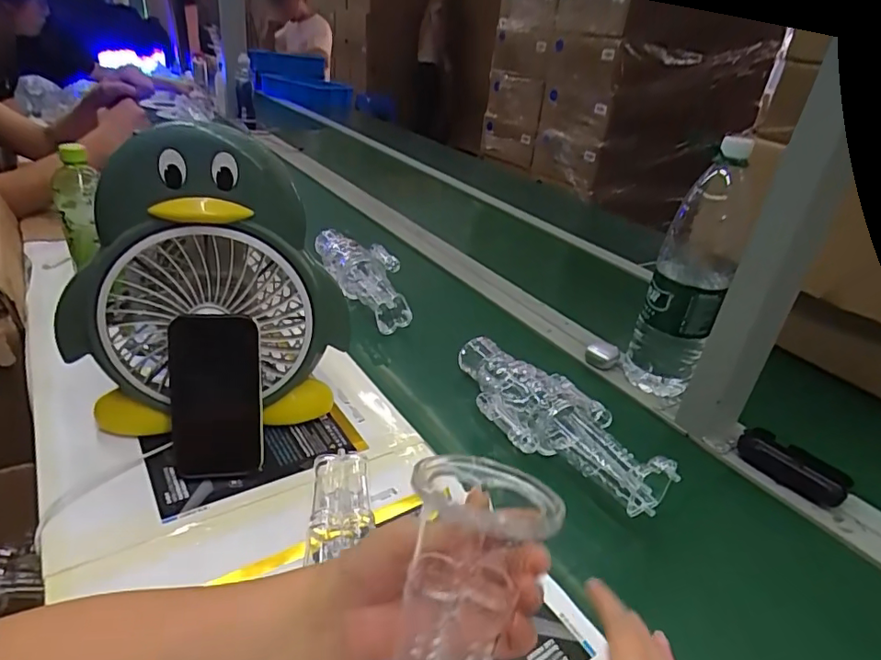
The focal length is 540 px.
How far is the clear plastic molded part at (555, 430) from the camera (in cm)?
60.1
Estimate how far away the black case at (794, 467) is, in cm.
60.6
